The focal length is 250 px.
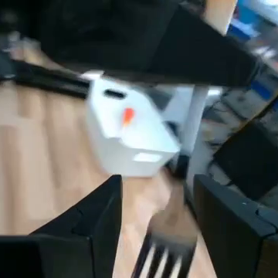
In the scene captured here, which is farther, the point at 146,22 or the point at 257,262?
the point at 146,22

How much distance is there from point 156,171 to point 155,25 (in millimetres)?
416

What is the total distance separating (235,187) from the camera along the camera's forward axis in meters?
2.364

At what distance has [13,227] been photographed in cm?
29.5

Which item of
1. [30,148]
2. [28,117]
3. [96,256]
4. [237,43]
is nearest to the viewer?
[96,256]

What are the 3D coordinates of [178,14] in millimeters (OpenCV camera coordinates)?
(14, -45, 89)

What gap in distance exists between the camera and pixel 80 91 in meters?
0.579

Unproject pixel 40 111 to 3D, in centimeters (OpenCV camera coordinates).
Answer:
(-19.0, -5.3, 48.0)

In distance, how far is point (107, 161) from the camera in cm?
43.5

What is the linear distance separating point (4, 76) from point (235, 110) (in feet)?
12.208

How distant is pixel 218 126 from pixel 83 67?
3468 millimetres

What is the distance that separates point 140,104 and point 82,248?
1.771 ft

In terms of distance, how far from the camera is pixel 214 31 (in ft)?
0.288

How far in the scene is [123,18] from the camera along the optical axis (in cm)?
9.5

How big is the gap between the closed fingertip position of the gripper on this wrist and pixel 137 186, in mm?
360

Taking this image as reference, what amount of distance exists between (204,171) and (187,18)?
7.712 ft

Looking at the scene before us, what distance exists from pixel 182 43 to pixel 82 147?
39.5 centimetres

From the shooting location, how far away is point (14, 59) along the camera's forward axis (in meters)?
0.529

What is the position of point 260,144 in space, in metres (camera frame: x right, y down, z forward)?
(1.077, 0.051, 2.208)

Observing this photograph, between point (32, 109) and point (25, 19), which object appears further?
point (32, 109)

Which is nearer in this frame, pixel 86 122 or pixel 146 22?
pixel 146 22

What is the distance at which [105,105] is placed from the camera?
0.563 meters

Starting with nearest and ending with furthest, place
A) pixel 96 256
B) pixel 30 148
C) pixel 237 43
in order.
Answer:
pixel 96 256
pixel 237 43
pixel 30 148

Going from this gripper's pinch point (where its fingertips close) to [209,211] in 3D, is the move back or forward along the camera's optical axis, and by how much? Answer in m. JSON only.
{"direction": "back", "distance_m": 0.019}

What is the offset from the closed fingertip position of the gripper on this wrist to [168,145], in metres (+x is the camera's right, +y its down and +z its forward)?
(0.046, -0.006, 0.375)

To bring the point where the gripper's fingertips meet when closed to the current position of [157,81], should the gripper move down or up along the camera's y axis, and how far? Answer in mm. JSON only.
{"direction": "up", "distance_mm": 42}

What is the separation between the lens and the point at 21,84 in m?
0.508
